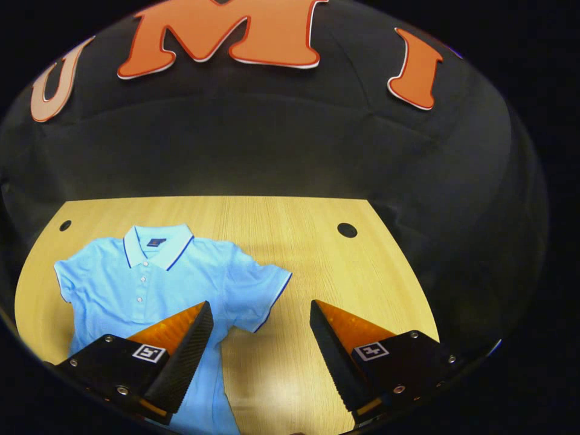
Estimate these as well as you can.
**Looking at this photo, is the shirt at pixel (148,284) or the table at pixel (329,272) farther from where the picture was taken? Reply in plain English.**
I'd go with the table.

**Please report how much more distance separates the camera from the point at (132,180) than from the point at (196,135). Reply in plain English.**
By about 5.2 cm.

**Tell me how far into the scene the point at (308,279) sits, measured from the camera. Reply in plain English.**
Its depth is about 33.3 cm.

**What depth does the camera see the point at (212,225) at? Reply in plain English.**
Estimated at 40.5 cm.

